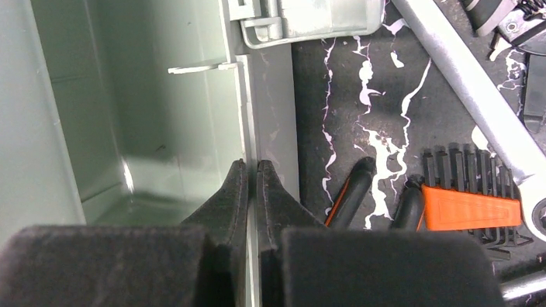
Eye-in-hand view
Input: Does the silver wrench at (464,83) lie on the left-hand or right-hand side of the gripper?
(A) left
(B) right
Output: B
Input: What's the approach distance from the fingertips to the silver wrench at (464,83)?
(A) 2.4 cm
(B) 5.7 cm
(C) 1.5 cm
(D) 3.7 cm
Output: B
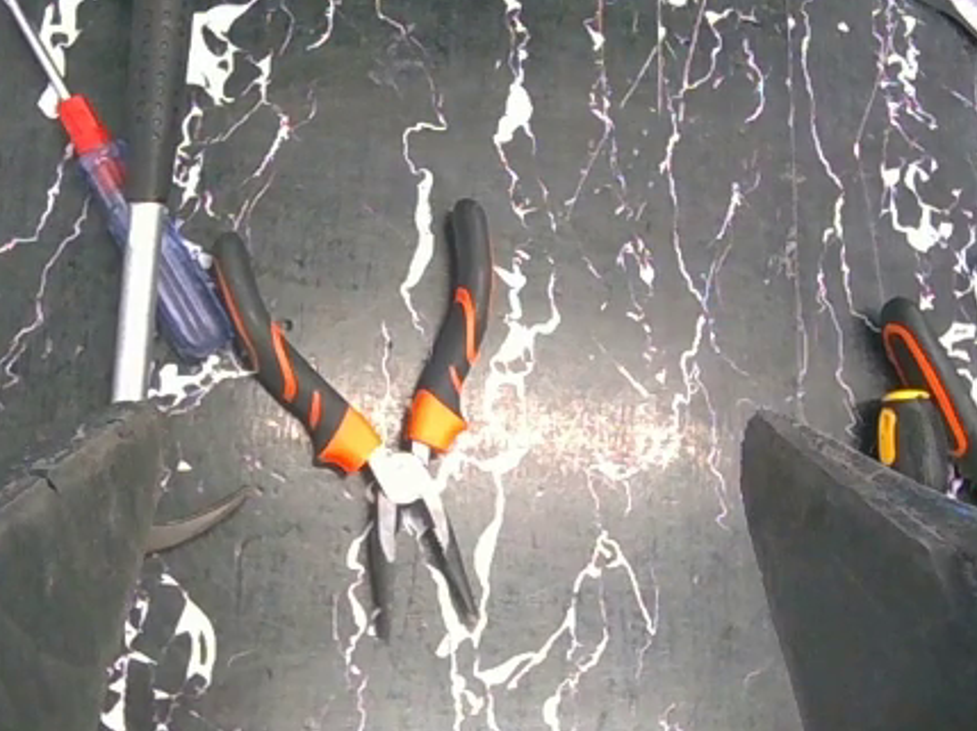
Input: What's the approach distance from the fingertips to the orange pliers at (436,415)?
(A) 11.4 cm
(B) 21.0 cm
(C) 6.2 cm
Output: A
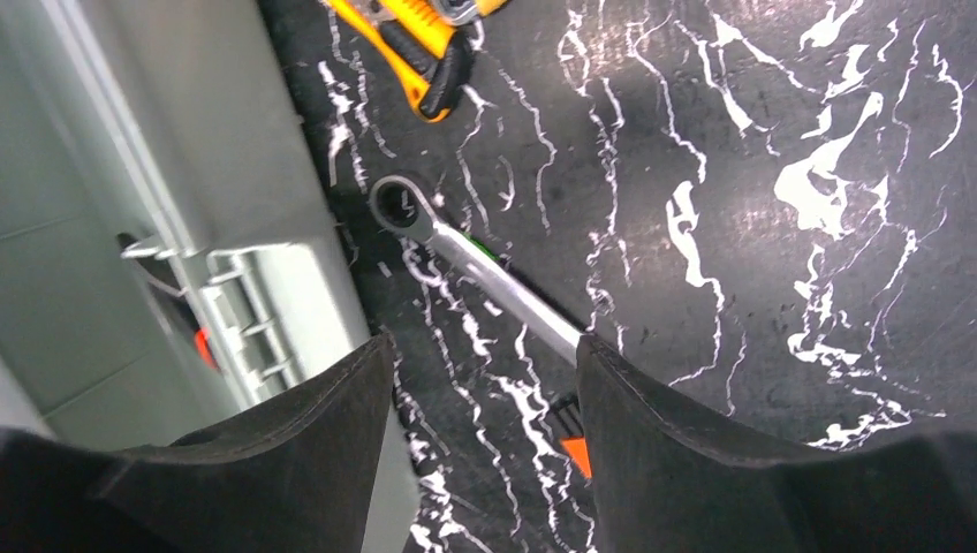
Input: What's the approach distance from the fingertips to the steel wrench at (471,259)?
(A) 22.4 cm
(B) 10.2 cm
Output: B
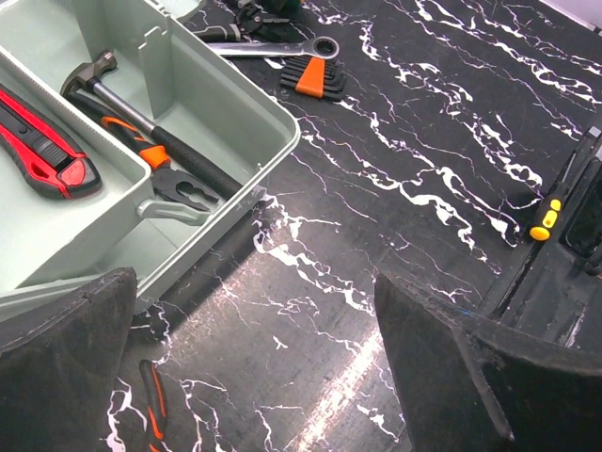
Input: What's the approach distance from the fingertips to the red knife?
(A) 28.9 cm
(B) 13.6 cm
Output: B
